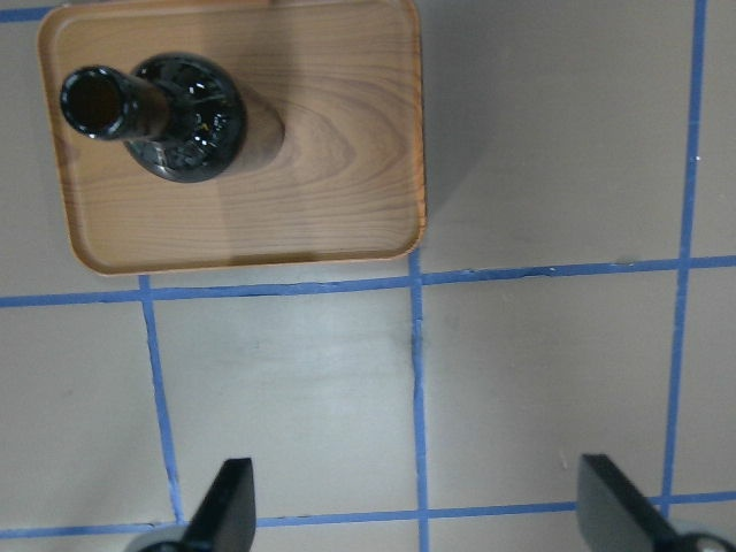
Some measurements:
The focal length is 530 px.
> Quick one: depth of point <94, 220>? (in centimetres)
46.5
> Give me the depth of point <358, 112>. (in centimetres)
44.4
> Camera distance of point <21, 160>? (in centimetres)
45.6
